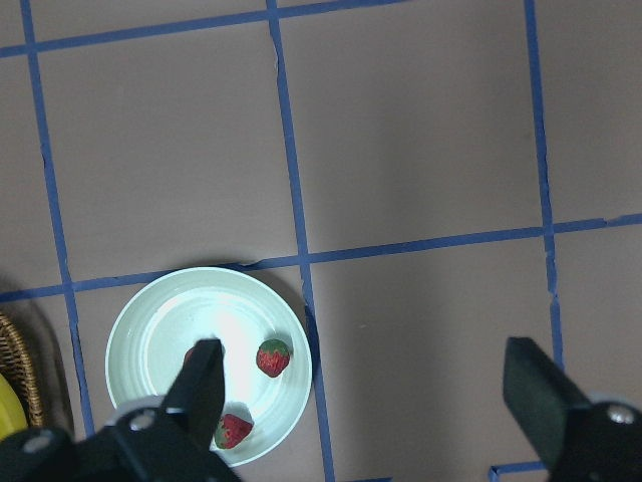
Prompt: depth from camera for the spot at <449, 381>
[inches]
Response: roughly 18 in

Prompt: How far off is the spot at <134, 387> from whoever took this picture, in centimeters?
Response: roughly 46 cm

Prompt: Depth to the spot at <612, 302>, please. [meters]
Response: roughly 0.46 m

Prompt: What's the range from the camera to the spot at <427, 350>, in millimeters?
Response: roughly 464 mm

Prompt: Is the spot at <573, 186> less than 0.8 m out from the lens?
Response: yes

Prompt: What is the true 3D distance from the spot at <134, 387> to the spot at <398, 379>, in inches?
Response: roughly 10 in

